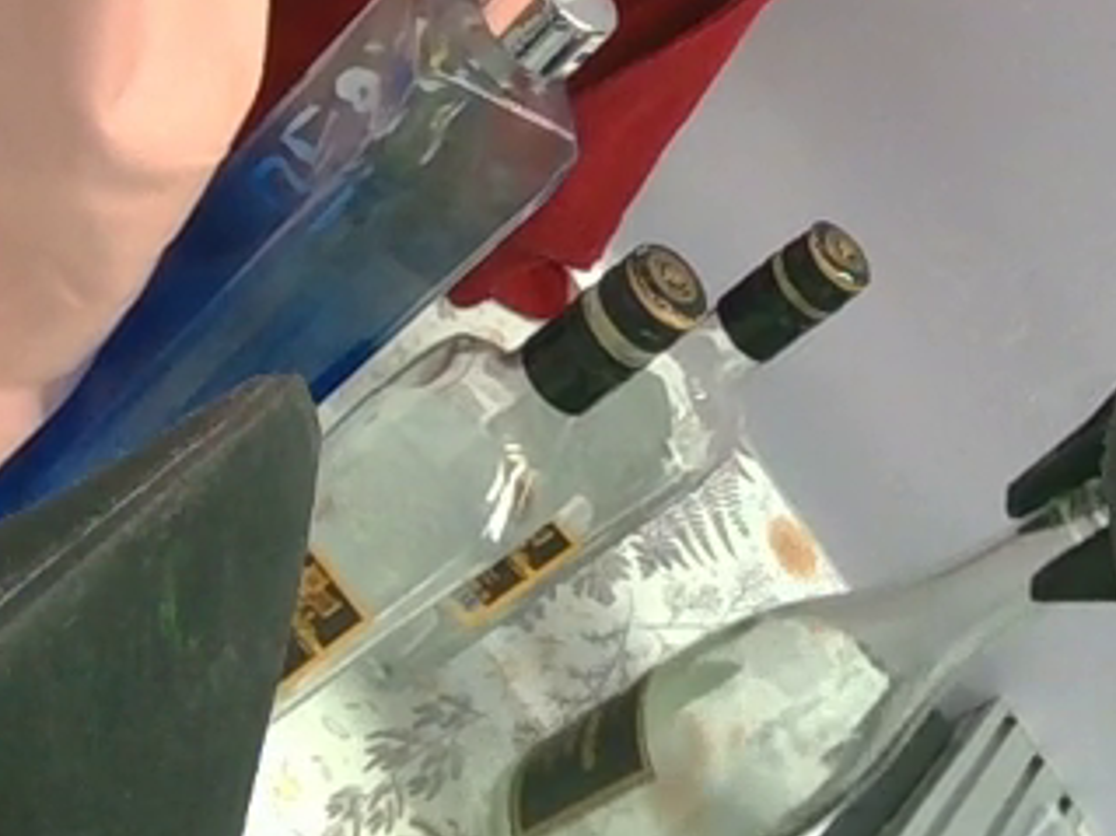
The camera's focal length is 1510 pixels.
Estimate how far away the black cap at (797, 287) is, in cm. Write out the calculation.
Real span ≈ 5.6 cm
Edges: (727, 337), (856, 246)
Span in the image = sqrt((856 - 727)^2 + (337 - 246)^2) = 158 px
Distance from the camera = focal length * real span / span in the image = 1510 * 5.6 / 158 = 53.5 cm
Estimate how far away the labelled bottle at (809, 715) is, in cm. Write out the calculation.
Real span ≈ 7.0 cm
Edges: (752, 620), (855, 791)
Span in the image = sqrt((855 - 752)^2 + (791 - 620)^2) = 200 px
Distance from the camera = focal length * real span / span in the image = 1510 * 7.0 / 200 = 52.9 cm
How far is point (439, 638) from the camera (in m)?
0.614
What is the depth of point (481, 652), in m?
0.681
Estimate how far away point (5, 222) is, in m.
0.403
